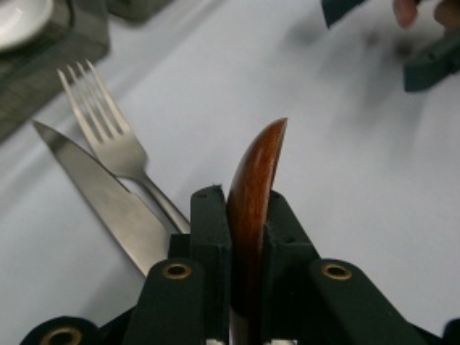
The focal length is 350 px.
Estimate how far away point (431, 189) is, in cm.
19.8
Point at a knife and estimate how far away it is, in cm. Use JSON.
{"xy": [138, 229], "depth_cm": 15.9}
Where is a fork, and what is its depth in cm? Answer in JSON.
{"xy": [108, 134], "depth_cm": 18.9}
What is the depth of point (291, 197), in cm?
18.3
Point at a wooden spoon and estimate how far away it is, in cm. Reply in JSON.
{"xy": [254, 176], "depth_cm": 8.8}
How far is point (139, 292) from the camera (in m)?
0.147
